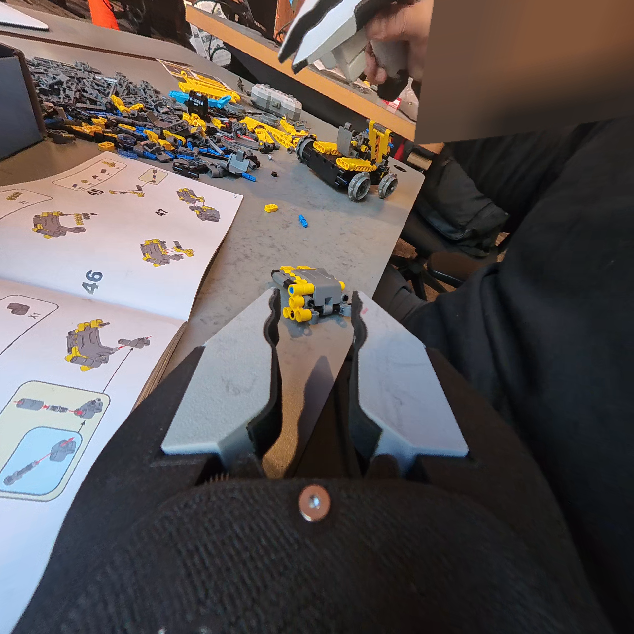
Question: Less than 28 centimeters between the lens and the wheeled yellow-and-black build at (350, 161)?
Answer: Nope

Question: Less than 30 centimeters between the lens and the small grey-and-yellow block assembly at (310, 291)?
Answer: Yep

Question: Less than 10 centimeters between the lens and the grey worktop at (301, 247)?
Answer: Nope

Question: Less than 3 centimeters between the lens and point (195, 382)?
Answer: Nope

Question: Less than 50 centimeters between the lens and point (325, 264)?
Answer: Yep

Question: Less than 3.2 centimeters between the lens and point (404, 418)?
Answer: Nope

